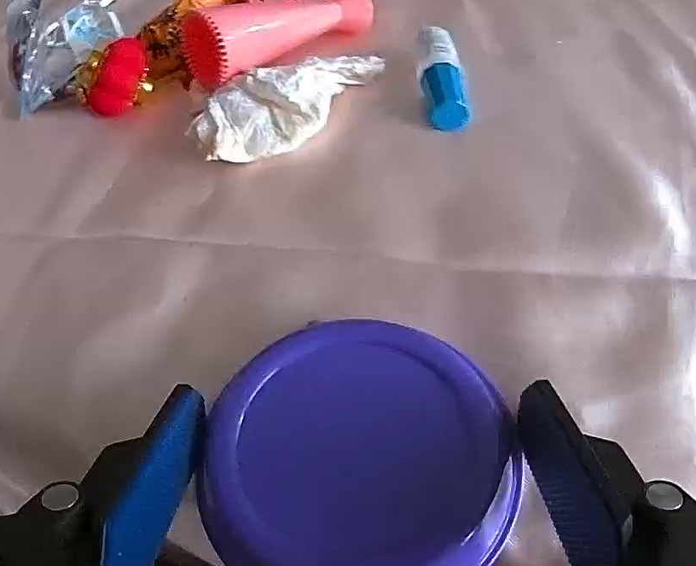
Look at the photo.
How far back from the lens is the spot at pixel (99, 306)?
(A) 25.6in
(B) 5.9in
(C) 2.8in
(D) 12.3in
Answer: (B) 5.9in
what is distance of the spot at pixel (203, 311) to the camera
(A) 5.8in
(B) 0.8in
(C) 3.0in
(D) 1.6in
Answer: (A) 5.8in
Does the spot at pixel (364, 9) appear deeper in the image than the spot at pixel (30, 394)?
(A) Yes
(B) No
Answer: (A) Yes
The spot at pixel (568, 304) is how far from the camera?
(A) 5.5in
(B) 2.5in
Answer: (A) 5.5in
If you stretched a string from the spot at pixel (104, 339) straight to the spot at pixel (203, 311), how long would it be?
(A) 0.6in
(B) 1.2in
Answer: (B) 1.2in
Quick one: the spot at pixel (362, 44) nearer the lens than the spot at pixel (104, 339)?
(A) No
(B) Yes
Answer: (A) No
